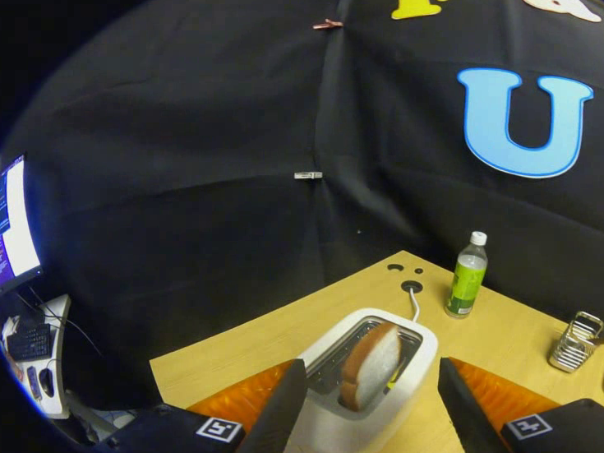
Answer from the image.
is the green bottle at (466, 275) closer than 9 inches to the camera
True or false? False
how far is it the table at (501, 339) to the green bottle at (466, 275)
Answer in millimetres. 179 millimetres
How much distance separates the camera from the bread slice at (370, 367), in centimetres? 19.4 centimetres
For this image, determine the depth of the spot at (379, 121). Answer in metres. 0.789 metres
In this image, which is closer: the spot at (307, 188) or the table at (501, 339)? The table at (501, 339)
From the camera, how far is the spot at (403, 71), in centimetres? 65.5 centimetres
